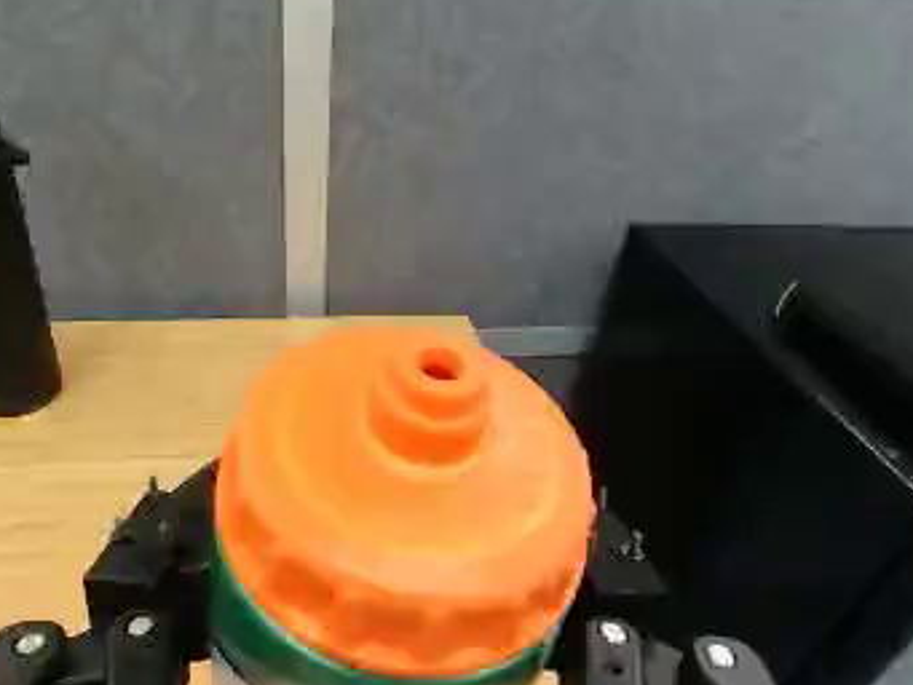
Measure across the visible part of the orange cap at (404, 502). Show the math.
Actual size ≈ 5.9 cm
Opposite edges: (220, 465), (587, 539)
Size in the image = sqrt((587 - 220)^2 + (539 - 465)^2) = 374 px
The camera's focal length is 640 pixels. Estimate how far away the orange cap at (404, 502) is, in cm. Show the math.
Depth = focal length * actual size / size in the image = 640 * 5.9 / 374 = 10.1 cm
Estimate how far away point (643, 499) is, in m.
0.66
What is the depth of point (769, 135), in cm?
65.5
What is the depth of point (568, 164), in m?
0.64
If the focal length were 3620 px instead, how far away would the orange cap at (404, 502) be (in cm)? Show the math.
Depth = focal length * actual size / size in the image = 3620 * 5.9 / 374 = 57.1 cm
